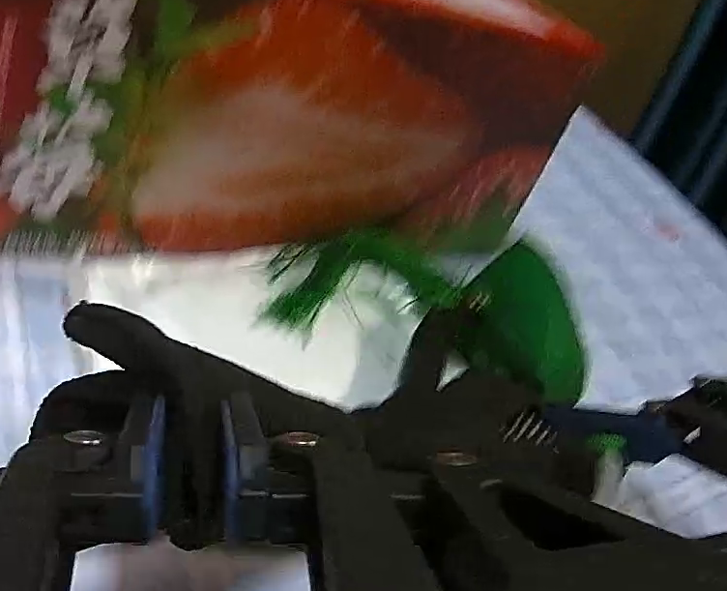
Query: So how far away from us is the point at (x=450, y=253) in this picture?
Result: around 37.9 cm
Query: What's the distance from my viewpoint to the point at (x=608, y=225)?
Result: around 50.1 cm
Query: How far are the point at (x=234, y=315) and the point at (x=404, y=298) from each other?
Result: around 8.0 cm
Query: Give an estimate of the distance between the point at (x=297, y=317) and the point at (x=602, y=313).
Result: around 20.4 cm
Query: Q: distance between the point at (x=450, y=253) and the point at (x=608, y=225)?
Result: around 18.2 cm
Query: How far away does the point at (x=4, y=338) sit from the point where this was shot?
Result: around 22.1 cm
